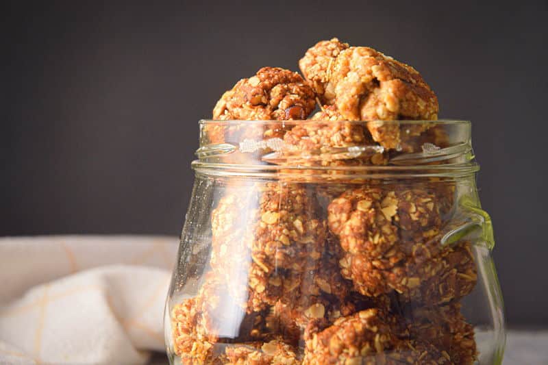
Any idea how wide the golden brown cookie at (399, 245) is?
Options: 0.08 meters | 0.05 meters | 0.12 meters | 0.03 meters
0.05 meters
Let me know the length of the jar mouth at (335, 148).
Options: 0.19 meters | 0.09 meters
0.09 meters
